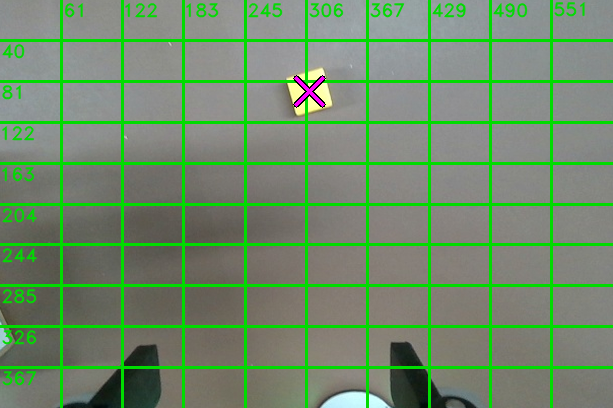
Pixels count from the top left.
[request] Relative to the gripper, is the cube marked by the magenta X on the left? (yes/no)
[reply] No
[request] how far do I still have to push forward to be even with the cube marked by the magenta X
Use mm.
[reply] 374
